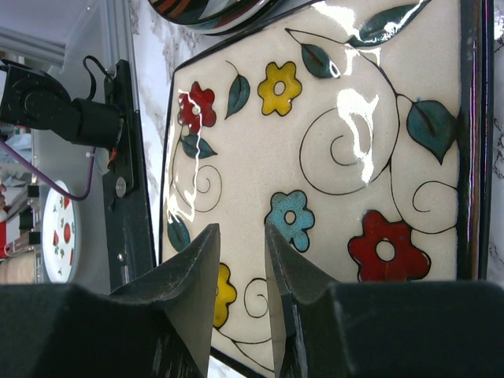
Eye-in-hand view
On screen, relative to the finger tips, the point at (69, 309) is lower.
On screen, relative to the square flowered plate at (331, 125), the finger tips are lower.
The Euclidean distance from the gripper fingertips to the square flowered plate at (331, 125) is 7cm.
